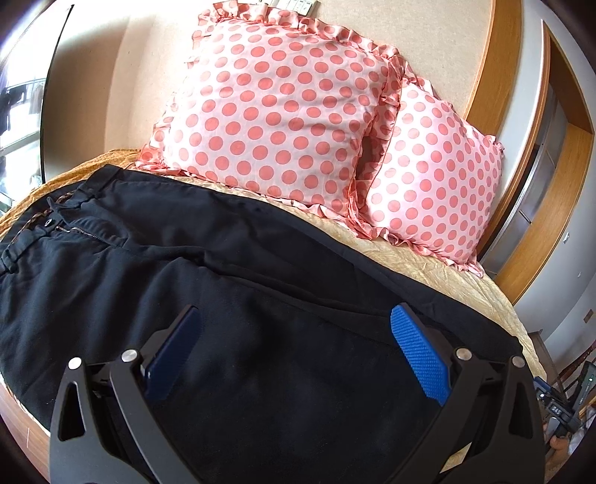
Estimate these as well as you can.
Out of the surface at (464, 202) and the surface at (175, 353), the one further from the camera is the surface at (464, 202).
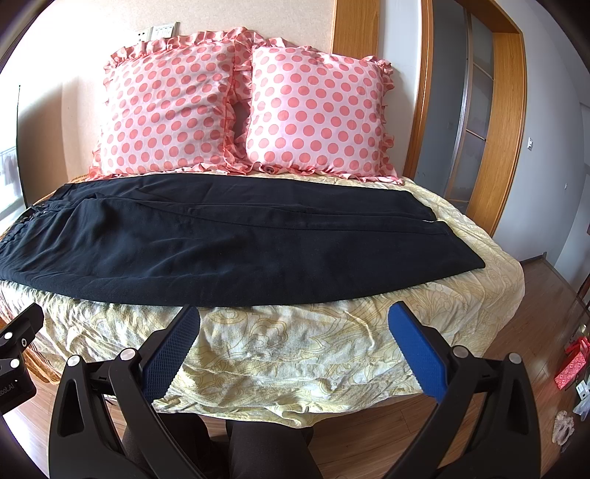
Out of the surface at (374, 388) and the surface at (450, 306), the one further from the camera is the surface at (374, 388).
